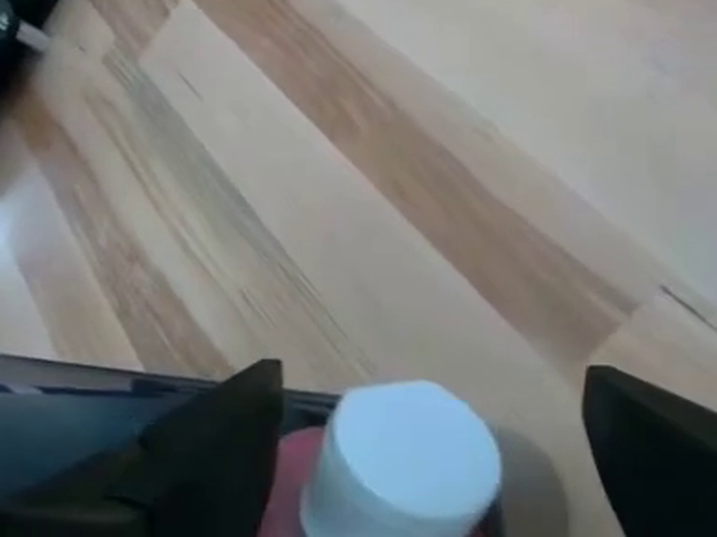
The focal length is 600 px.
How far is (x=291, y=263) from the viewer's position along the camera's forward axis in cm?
24.0

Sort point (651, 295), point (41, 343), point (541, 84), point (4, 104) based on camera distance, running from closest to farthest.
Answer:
point (651, 295)
point (541, 84)
point (41, 343)
point (4, 104)

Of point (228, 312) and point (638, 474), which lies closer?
point (638, 474)

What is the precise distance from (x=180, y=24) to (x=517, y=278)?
0.223m

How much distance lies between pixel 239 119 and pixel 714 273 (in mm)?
199

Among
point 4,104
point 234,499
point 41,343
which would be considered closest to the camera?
point 234,499

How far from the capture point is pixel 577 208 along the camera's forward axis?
0.185m

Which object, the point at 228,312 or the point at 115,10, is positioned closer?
the point at 228,312

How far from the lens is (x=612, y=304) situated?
173 millimetres

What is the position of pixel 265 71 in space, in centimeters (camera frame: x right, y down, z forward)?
(-4.1, -8.7, 27.0)

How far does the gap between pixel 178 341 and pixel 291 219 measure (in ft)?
0.246

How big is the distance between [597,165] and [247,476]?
14.7cm

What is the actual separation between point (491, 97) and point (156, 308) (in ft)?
0.561

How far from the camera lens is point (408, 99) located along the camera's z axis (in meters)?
0.227

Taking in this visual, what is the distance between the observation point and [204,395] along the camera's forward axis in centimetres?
8.9

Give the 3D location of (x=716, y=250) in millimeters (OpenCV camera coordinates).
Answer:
(99, -5, 162)

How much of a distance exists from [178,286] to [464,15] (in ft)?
0.535

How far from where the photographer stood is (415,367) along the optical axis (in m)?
0.202

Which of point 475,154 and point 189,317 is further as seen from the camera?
point 189,317

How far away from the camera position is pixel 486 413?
7.33 inches

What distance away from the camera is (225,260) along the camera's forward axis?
259 mm

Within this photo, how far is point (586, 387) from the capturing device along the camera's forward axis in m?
0.105

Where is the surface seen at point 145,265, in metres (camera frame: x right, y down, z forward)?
(-0.099, -0.001, 0.285)
